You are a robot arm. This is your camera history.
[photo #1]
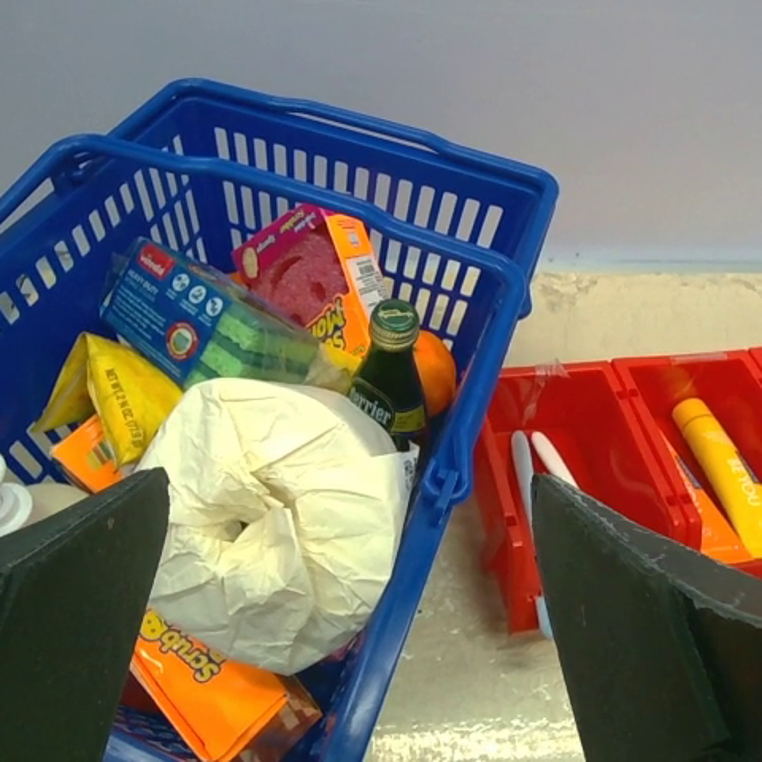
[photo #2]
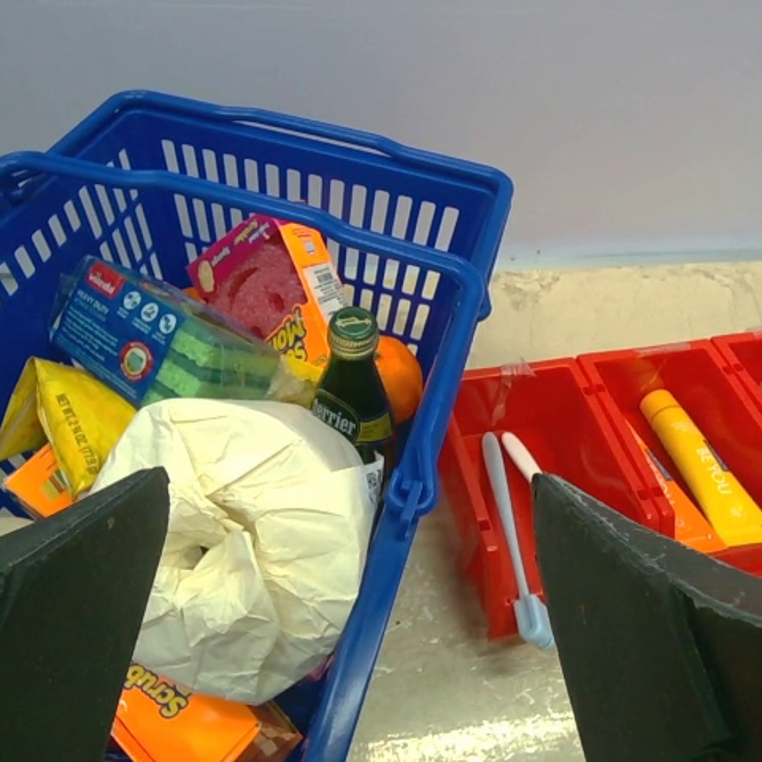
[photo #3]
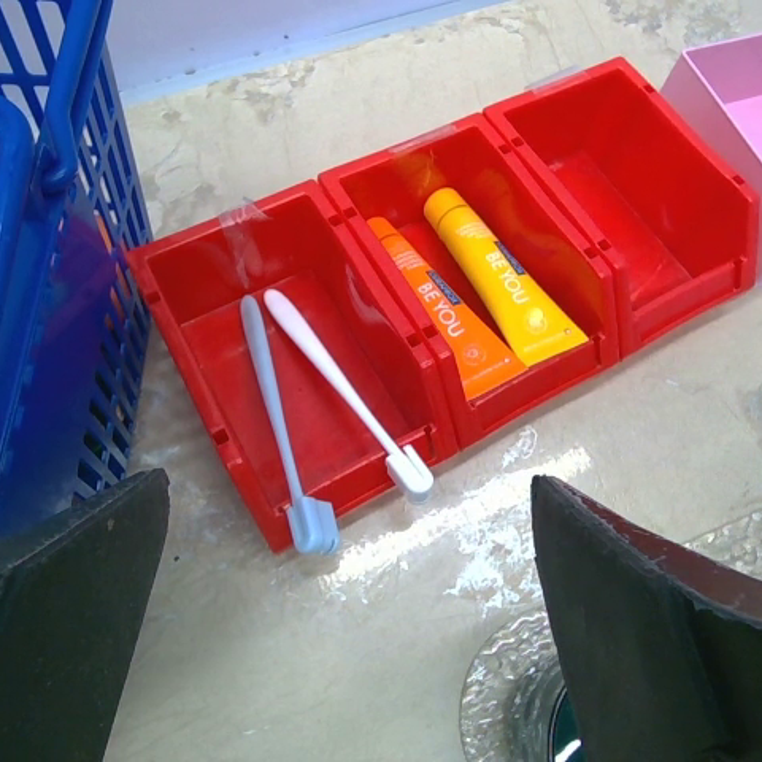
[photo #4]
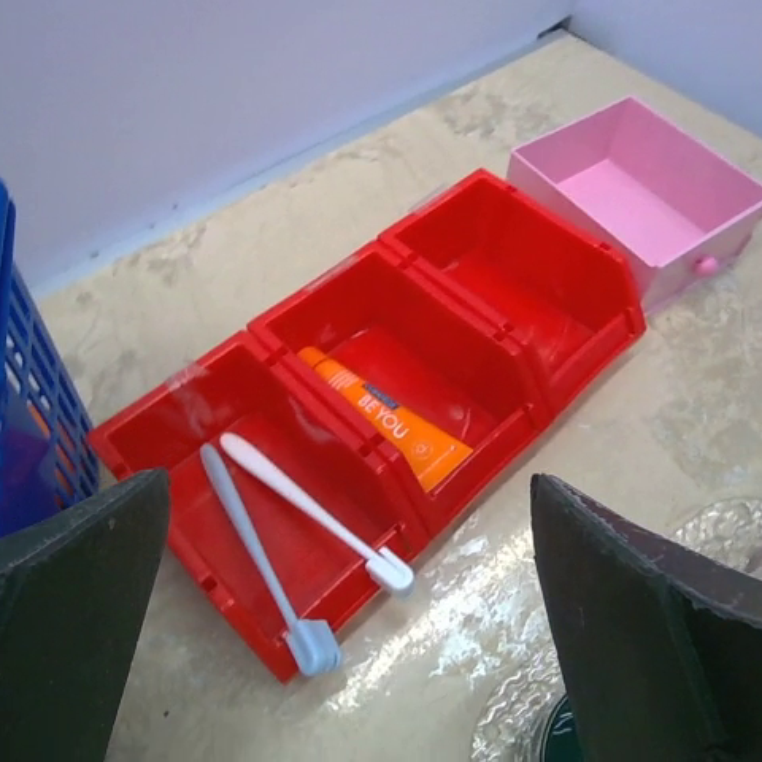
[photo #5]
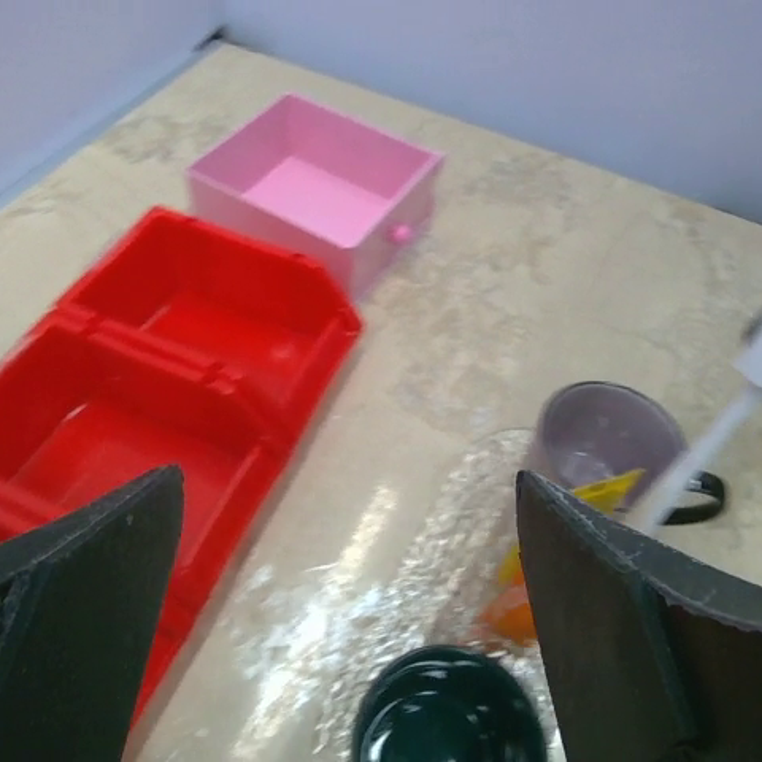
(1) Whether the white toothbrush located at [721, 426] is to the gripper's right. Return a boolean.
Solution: True
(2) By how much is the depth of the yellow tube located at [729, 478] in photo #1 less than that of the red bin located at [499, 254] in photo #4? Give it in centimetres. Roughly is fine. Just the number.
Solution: 7
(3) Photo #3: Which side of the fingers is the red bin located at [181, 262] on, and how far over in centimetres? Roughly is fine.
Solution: 11 left
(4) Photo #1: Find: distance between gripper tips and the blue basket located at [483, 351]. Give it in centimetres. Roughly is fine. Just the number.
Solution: 17
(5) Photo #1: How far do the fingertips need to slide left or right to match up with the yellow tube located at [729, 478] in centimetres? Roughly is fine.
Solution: 27 right
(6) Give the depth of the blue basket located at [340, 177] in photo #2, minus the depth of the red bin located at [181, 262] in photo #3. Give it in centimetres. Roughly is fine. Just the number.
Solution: 6
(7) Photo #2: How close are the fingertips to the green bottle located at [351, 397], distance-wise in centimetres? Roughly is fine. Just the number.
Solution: 21
